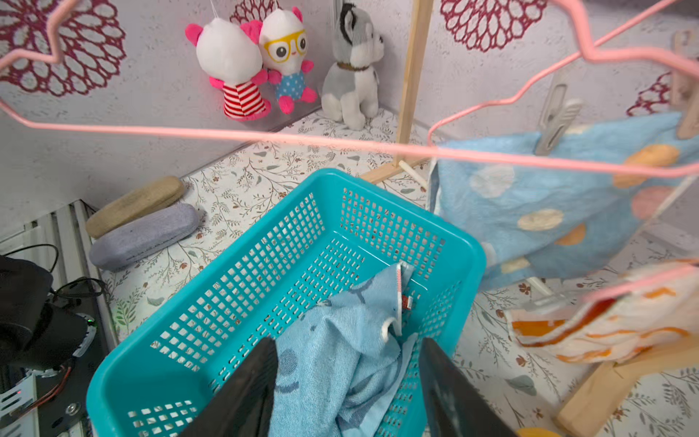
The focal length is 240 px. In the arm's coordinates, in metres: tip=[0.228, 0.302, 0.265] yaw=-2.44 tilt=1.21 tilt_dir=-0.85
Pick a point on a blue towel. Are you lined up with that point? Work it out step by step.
Blue towel: pixel (343, 360)
Going straight down, the gripper lands at: (359, 417)
Offset right in the image ≈ -0.015 m
Offset up in the image ≈ 0.046 m
Image right, in the arm's axes = (cos(yaw), sin(yaw)) = (cos(-2.44), sin(-2.44)) = (-0.764, -0.645)
Image up, in the arm's axes = (-sin(yaw), cos(yaw)) = (0.645, -0.764)
Move = offset right × image right + offset up × image up = -0.015 × (-0.764, -0.645) + 0.046 × (0.645, -0.764) = (0.041, -0.025) m
New position = tip + move = (0.228, 0.302) + (0.041, -0.025) = (0.269, 0.277) m
Distance to move = √(0.041² + (-0.025)²) = 0.048 m
Lined up (within 0.02 m)? 0.048 ≥ 0.02, so no
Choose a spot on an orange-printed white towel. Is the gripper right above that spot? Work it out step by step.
Orange-printed white towel: pixel (612, 328)
Going straight down, the gripper lands at: (359, 417)
Offset right in the image ≈ 0.196 m
Offset up in the image ≈ 0.041 m
Image right, in the arm's axes = (cos(yaw), sin(yaw)) = (cos(-2.44), sin(-2.44)) = (-0.764, -0.645)
Image up, in the arm's axes = (-sin(yaw), cos(yaw)) = (0.645, -0.764)
Move = offset right × image right + offset up × image up = 0.196 × (-0.764, -0.645) + 0.041 × (0.645, -0.764) = (-0.123, -0.158) m
New position = tip + move = (0.228, 0.302) + (-0.123, -0.158) = (0.105, 0.144) m
Distance to move = √((-0.123)² + (-0.158)²) = 0.200 m
Lined up (within 0.02 m)? 0.200 ≥ 0.02, so no
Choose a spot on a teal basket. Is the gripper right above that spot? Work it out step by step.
Teal basket: pixel (340, 228)
Going straight down, the gripper lands at: (359, 417)
Offset right in the image ≈ -0.026 m
Offset up in the image ≈ 0.248 m
Image right, in the arm's axes = (cos(yaw), sin(yaw)) = (cos(-2.44), sin(-2.44)) = (-0.764, -0.645)
Image up, in the arm's axes = (-sin(yaw), cos(yaw)) = (0.645, -0.764)
Move = offset right × image right + offset up × image up = -0.026 × (-0.764, -0.645) + 0.248 × (0.645, -0.764) = (0.180, -0.173) m
New position = tip + move = (0.228, 0.302) + (0.180, -0.173) = (0.408, 0.129) m
Distance to move = √(0.180² + (-0.173)²) = 0.250 m
Lined up (within 0.02 m)? 0.250 ≥ 0.02, so no
